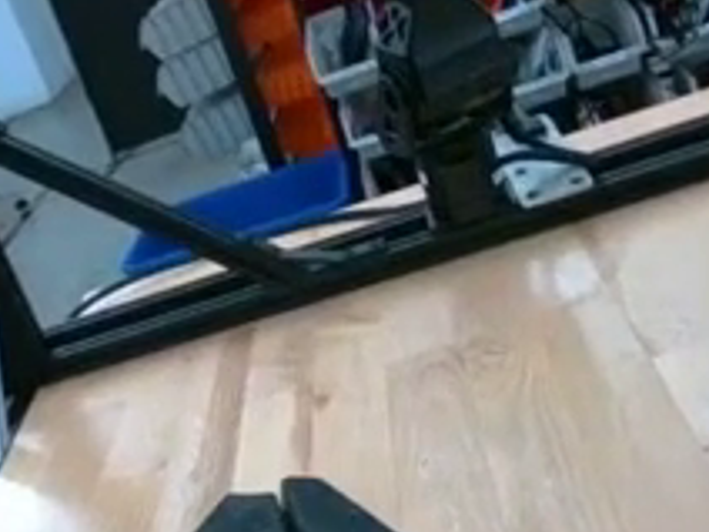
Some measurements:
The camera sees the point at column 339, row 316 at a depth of 78 cm.
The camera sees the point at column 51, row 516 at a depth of 64 cm.
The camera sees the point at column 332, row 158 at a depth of 288 cm.
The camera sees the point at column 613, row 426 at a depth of 55 cm.
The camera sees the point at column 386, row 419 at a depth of 62 cm.
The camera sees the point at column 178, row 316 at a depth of 83 cm.
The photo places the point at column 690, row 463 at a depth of 51 cm.
